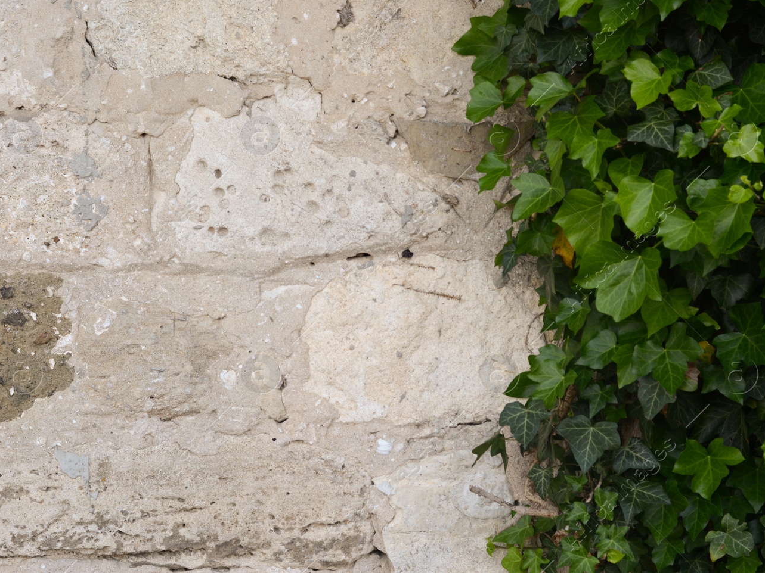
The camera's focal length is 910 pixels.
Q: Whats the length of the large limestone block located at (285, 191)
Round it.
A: 13 inches.
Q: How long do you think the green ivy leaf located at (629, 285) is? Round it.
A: 3 inches.
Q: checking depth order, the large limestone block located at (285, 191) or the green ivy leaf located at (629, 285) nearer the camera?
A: The green ivy leaf.
